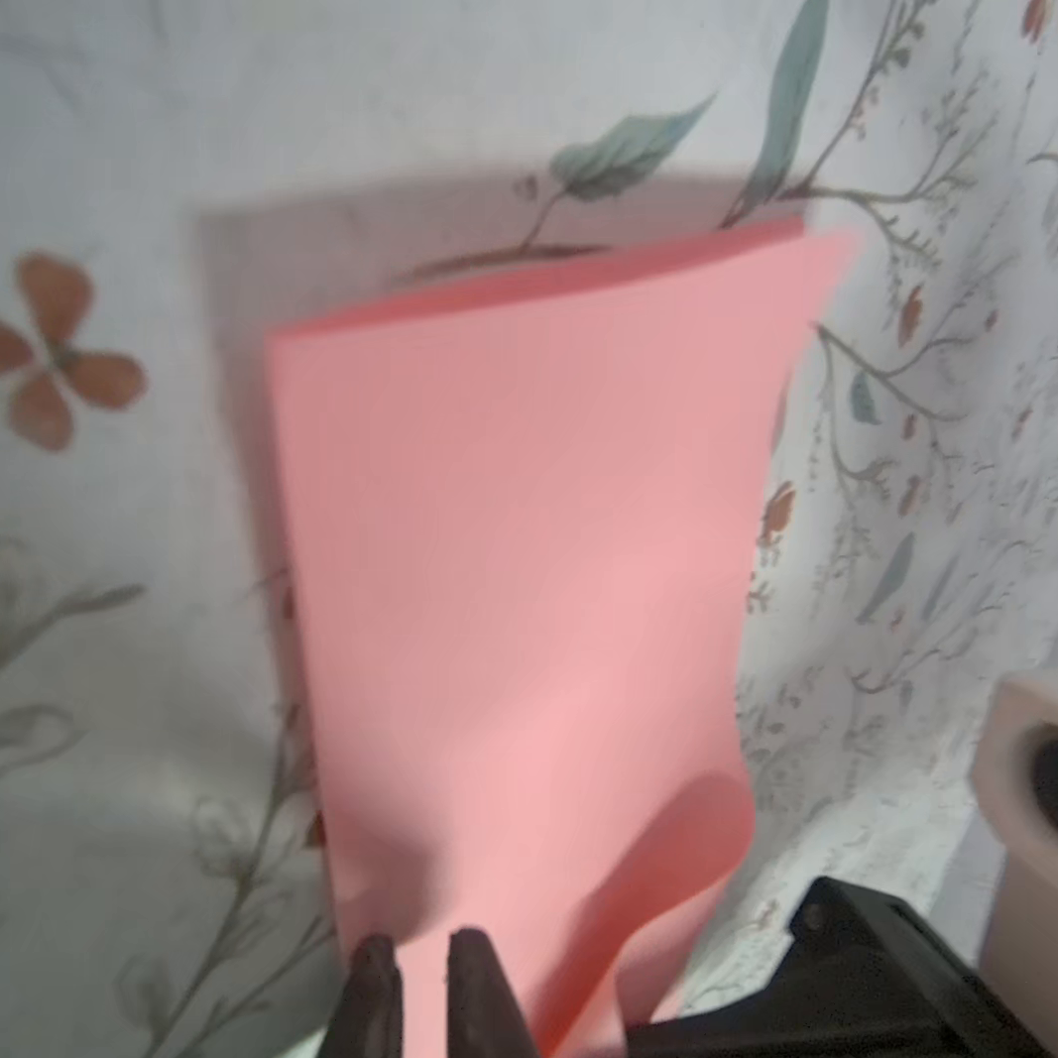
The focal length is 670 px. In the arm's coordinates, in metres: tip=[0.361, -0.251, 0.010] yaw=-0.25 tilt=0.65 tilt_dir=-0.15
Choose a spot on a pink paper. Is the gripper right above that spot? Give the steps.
Pink paper: pixel (522, 427)
Where the gripper would land: (398, 942)
Offset right in the picture ≈ 0.014 m
Offset up in the picture ≈ 0.070 m
Picture right, in the arm's axes = (cos(yaw), sin(yaw)) = (cos(-0.25), sin(-0.25)) = (0.969, -0.247)
Picture up, in the arm's axes = (-sin(yaw), cos(yaw)) = (0.247, 0.969)
Move = offset right · picture right + offset up · picture up = 0.014 · (0.969, -0.247) + 0.070 · (0.247, 0.969) = (0.031, 0.064) m
New position = tip + move = (0.361, -0.251) + (0.031, 0.064) = (0.392, -0.187) m
Length of the move = √(0.031² + 0.064²) = 0.071 m
Lined up (within 0.02 m)? 0.071 ≥ 0.02, so no
